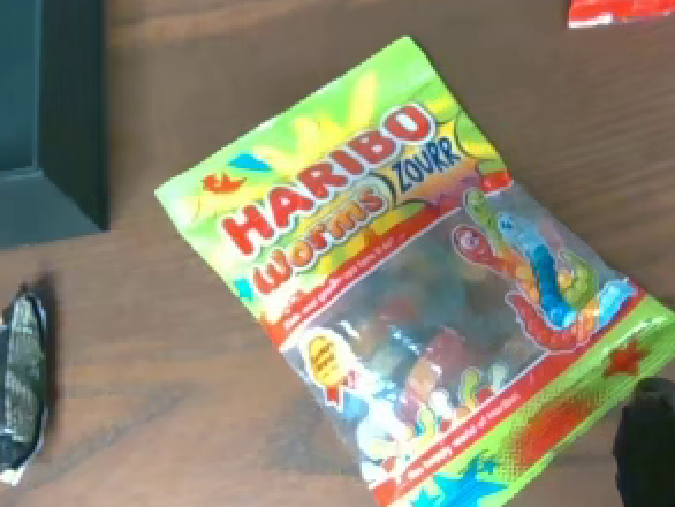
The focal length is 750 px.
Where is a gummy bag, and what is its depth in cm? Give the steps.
Location: (466, 337)
Edges: (311, 97), (557, 448)
Apparent size = √((557 − 311)² + (448 − 97)²) = 429 px
Real size ≈ 17.9 cm
Distance from the camera = focal length × real size / apparent size = 750 × 17.9 / 429 = 31.3 cm
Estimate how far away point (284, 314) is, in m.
0.311
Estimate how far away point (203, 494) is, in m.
0.311
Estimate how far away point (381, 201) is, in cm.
31.9
